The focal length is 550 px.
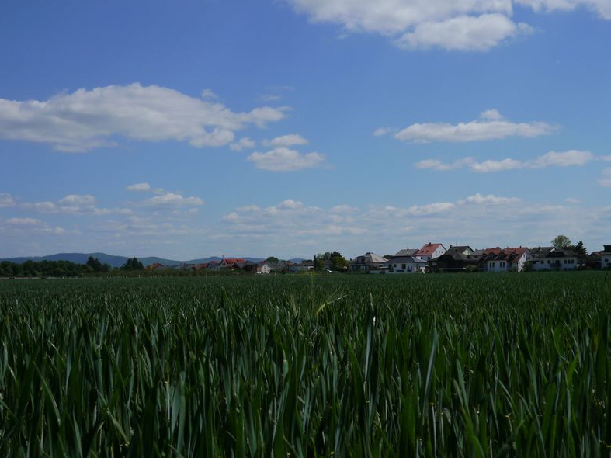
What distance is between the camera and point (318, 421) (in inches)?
85.0

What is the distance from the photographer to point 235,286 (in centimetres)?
2197

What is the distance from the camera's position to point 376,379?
2.20 metres

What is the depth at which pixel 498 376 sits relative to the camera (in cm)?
264

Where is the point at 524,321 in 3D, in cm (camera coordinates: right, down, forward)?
(196, 83, 484)

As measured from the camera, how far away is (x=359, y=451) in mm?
1559

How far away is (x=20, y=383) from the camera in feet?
8.95

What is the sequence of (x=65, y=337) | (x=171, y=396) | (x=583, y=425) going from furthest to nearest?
(x=65, y=337)
(x=171, y=396)
(x=583, y=425)

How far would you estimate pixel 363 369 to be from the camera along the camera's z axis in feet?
8.86

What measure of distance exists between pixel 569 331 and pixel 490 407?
85.6 inches

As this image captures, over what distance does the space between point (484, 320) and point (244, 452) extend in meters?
3.49

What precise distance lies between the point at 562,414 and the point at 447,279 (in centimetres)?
3188

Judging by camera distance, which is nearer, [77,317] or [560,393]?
[560,393]

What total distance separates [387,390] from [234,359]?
953 mm

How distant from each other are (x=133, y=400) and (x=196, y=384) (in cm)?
40

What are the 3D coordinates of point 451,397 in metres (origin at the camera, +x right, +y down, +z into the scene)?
(0.63, 0.73, 2.37)

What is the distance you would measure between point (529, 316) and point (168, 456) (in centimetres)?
433

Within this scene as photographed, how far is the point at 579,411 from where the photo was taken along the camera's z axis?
2.09m

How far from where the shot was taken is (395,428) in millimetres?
2080

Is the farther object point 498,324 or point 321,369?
point 498,324

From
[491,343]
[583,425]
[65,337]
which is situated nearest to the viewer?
[583,425]

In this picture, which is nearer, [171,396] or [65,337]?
[171,396]

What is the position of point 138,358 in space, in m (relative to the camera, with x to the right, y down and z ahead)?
(-0.79, 0.61, 2.67)
